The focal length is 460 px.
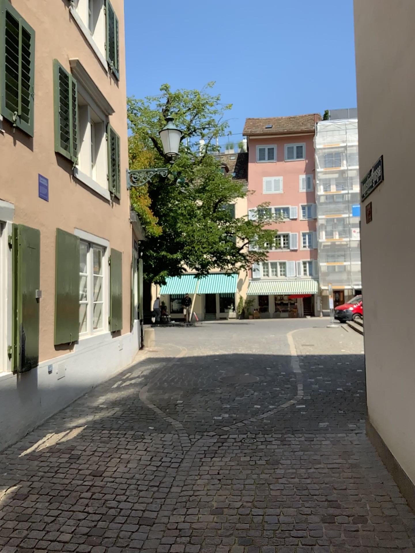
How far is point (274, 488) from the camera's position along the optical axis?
354 cm

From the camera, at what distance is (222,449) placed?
4.40 metres

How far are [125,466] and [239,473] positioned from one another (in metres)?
1.01

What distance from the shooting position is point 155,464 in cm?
410

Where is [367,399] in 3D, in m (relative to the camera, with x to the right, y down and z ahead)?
(1.42, 1.11, 4.13)

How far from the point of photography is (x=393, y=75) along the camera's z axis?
329cm

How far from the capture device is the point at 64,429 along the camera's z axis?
4.93m

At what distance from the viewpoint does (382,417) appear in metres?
3.80

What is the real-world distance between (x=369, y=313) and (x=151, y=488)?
2322 mm

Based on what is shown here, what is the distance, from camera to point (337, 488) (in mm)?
3475

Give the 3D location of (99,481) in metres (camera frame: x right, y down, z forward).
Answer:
(-0.88, 1.68, 3.76)

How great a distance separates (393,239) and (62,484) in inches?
129

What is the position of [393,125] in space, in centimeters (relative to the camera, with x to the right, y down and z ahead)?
(135, -109, 338)

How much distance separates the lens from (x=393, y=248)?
3.70 m

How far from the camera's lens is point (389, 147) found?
3.49m
